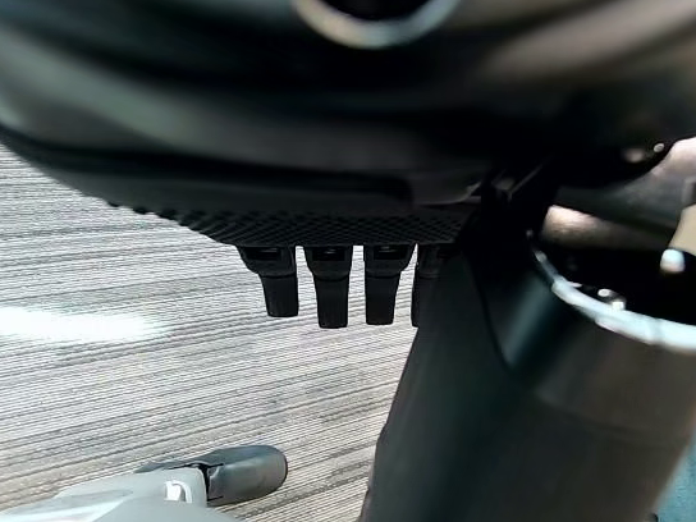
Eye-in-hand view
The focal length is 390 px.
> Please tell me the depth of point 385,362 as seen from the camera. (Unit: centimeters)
63.0
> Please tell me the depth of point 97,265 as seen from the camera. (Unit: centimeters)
55.4
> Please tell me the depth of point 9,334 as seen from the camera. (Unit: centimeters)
50.5
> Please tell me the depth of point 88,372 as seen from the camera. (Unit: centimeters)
51.5
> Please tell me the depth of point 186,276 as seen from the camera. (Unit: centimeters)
57.9
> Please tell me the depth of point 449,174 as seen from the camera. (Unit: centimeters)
6.2
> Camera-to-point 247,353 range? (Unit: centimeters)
56.9
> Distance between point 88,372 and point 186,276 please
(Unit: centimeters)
17.5
